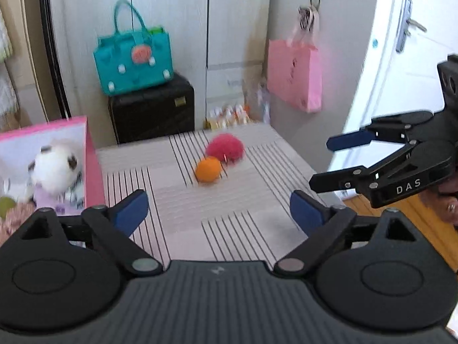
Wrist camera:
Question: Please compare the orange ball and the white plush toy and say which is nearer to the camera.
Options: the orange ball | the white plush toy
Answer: the white plush toy

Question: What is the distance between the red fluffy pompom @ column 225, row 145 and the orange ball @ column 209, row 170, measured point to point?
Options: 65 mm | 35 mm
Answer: 65 mm

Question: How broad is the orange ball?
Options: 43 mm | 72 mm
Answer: 43 mm

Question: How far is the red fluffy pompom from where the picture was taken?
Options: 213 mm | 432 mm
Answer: 432 mm

